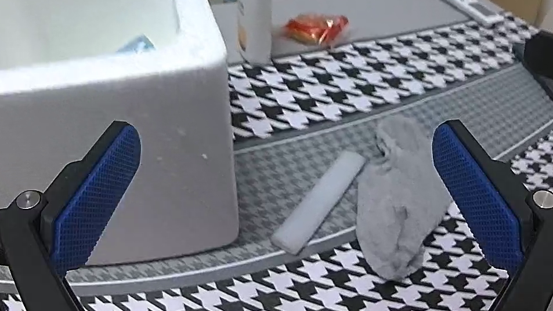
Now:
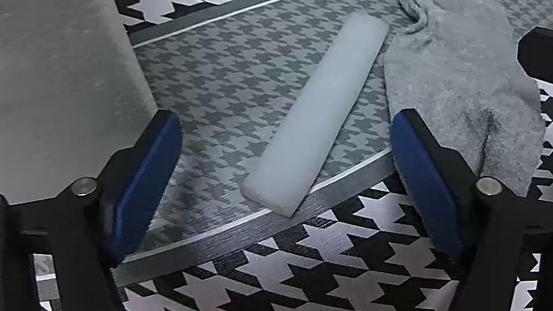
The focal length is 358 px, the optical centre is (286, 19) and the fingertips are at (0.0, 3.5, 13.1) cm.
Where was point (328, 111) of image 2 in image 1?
[322, 205]
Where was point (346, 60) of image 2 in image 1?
[336, 177]
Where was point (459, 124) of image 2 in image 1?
[390, 213]
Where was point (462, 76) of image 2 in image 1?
[405, 188]
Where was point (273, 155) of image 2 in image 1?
[289, 223]
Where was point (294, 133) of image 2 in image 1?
[301, 213]
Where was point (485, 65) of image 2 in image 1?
[421, 183]
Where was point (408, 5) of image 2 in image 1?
[380, 146]
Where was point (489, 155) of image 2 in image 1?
[403, 229]
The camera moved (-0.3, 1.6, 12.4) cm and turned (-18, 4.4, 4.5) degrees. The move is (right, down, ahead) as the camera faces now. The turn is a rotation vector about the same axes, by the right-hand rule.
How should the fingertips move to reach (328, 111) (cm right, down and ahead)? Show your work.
Same point in image 1: (322, 205)
Lens distortion: too large to triangulate
Depth ≈ 13.7 cm
Right of the camera = (x − centre x) × depth ÷ focal length = (328 − 286) × 13.7 ÷ 358 = 1.6 cm
Down from the camera = (y − centre y) × depth ÷ focal length = (111 − 19) × 13.7 ÷ 358 = 3.5 cm
From the fingertips = (right, down, depth) − fingertips = (1.6, 3.5, 13.7) − (0.0, 3.5, 13.1) = (1.6, 0.0, 0.6) cm
Between the fingers? maybe
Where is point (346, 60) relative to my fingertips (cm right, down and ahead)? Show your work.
Same point in image 1: (336, 177)
Lens distortion: too large to triangulate
Depth ≈ 15.5 cm
Right of the camera = (x − centre x) × depth ÷ focal length = (346 − 286) × 15.5 ÷ 358 = 2.6 cm
Down from the camera = (y − centre y) × depth ÷ focal length = (60 − 19) × 15.5 ÷ 358 = 1.8 cm
From the fingertips = (right, down, depth) − fingertips = (2.6, 1.8, 15.5) − (0.0, 3.5, 13.1) = (2.6, -1.7, 2.4) cm
Between the fingers? no
